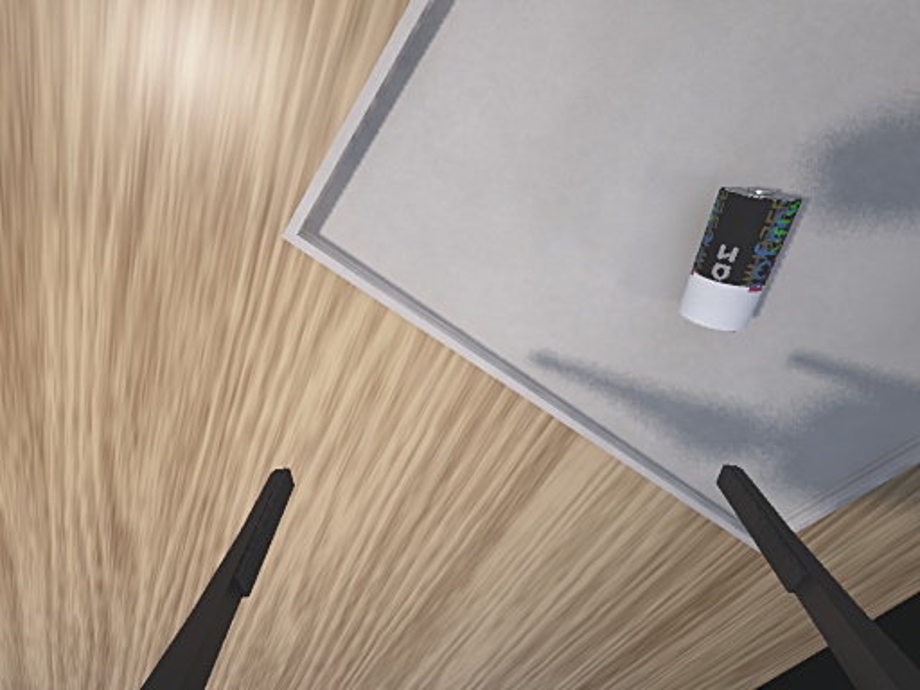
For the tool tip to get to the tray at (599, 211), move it 45 millimetres right, 38 millimetres up and 102 millimetres forward.
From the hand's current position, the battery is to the right.
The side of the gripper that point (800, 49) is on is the right.
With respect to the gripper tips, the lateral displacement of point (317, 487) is 96 millimetres left.
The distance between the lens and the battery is 156 millimetres.
